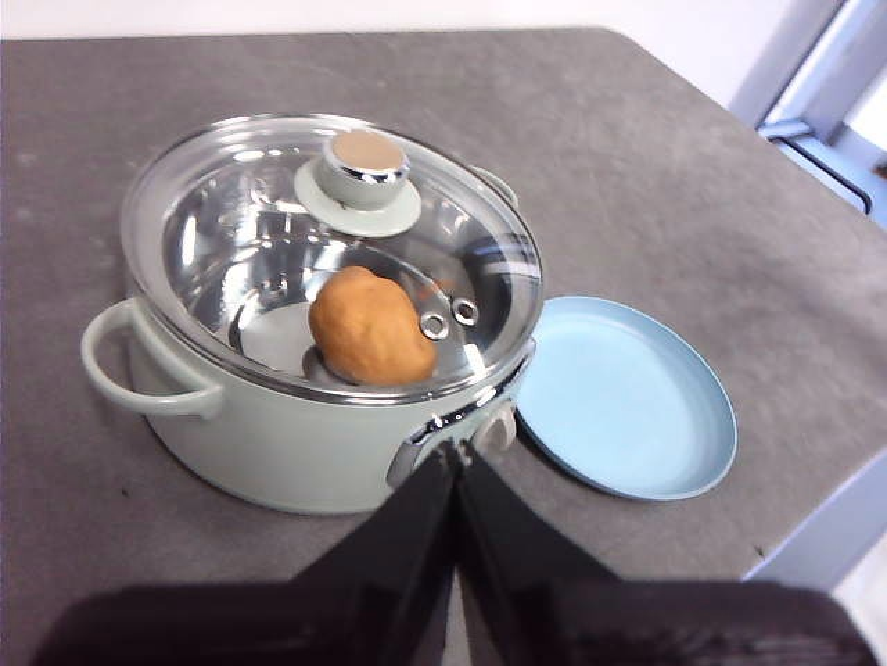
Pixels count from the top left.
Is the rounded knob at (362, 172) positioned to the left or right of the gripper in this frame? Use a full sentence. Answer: For alignment with the rounded knob at (362, 172), the direction of travel is left.
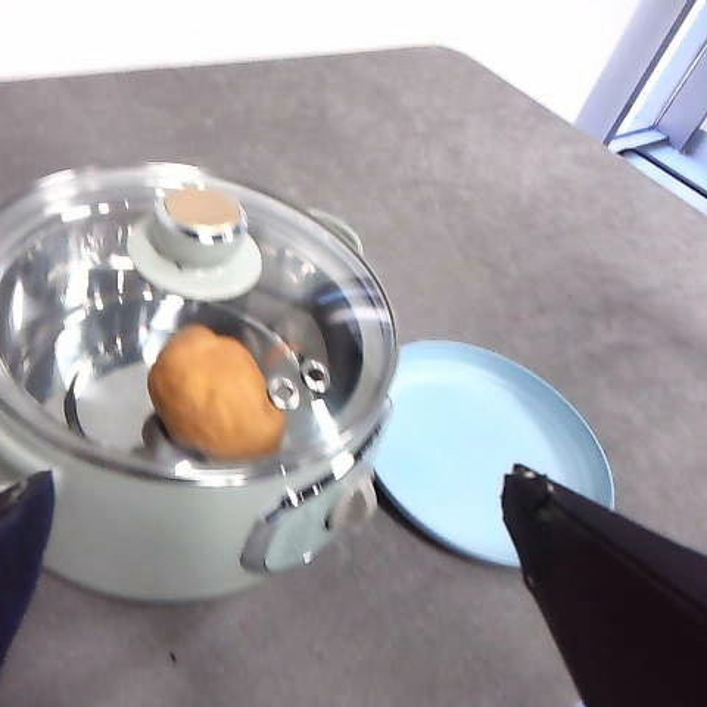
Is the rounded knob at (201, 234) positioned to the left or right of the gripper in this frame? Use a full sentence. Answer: For alignment with the rounded knob at (201, 234), the direction of travel is left.
